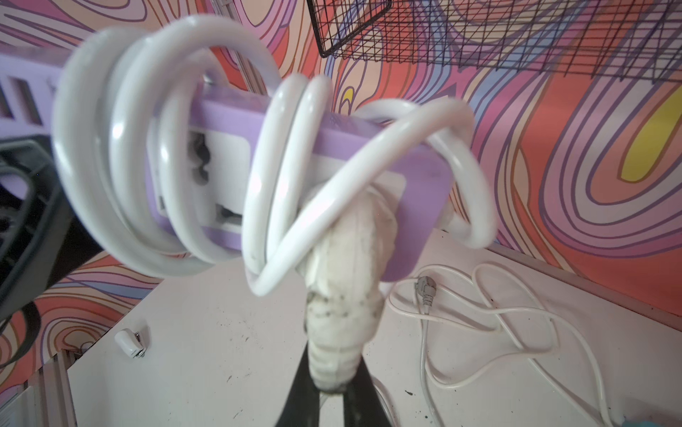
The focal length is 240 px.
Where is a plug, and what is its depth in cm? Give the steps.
Location: (425, 285)
Edges: (421, 277), (432, 300)
Size in pixels = √((432 - 421)² + (300 - 277)²) = 25 px
Real size ≈ 4.7 cm
Distance from the camera = focal length × real size / size in pixels = 240 × 4.7 / 25 = 45.1 cm
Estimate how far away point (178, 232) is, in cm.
7.6
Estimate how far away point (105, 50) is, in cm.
6.1
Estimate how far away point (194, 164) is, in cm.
7.5
